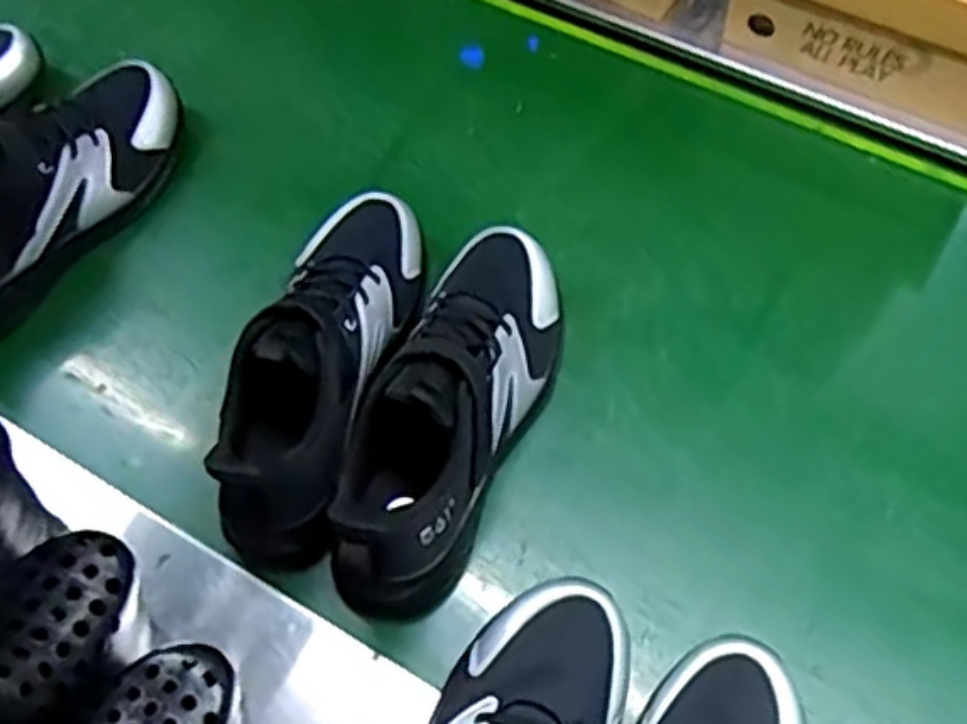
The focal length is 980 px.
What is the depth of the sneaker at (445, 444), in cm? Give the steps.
Edges: (534, 237), (353, 609)
Real span parallel to the image plane ≈ 27.7 cm
Apparent span = √((534 - 353)² + (609 - 237)²) = 414 px
Depth = focal length · real span / apparent span = 980 · 27.7 / 414 = 65.6 cm
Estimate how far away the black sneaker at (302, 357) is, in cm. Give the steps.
Edges: (379, 192), (239, 555)
Real span parallel to the image plane ≈ 26.9 cm
Apparent span = √((379 - 239)² + (555 - 192)²) = 389 px
Depth = focal length · real span / apparent span = 980 · 26.9 / 389 = 67.8 cm
